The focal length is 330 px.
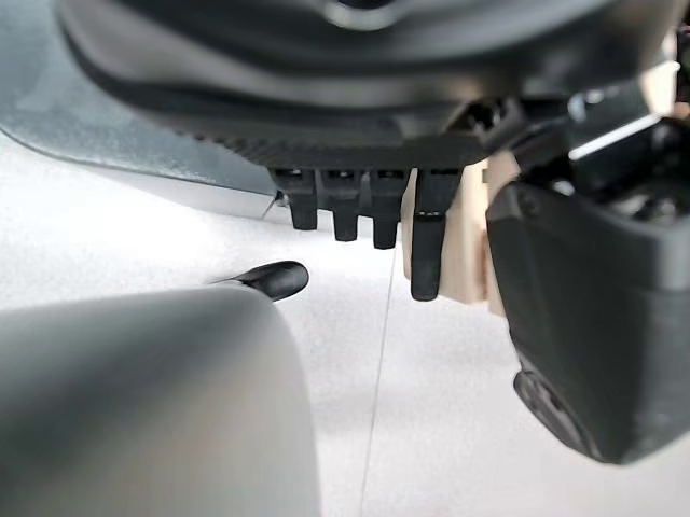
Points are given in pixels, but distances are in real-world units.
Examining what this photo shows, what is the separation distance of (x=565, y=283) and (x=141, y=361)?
0.151 m

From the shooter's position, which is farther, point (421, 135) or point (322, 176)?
point (322, 176)

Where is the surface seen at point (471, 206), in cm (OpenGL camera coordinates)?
(4.0, 2.3, -12.4)

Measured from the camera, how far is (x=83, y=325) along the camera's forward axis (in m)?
0.141

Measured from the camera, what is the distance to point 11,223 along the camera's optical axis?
460 mm

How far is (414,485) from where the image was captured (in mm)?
673

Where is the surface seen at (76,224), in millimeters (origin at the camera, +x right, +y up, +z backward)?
(-428, 63, -485)

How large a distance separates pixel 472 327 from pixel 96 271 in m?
0.678

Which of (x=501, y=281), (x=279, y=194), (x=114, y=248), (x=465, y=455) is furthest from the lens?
(x=465, y=455)

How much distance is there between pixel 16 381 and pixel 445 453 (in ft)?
2.389

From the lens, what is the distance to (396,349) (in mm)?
643

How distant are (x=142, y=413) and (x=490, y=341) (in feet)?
2.243

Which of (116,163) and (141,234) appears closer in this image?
(116,163)

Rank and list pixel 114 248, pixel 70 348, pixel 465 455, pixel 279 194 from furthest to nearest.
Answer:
pixel 465 455, pixel 114 248, pixel 279 194, pixel 70 348

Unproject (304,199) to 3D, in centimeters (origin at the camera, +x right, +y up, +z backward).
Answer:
(-2.1, 2.4, -11.6)

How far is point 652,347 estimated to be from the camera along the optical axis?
54 millimetres

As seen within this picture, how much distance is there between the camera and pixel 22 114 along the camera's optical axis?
122mm

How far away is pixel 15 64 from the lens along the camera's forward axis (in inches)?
4.67

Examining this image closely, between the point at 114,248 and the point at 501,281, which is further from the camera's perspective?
the point at 114,248

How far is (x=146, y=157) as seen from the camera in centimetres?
14.0

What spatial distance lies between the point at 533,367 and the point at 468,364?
669mm

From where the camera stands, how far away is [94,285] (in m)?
0.498

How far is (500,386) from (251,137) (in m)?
0.796
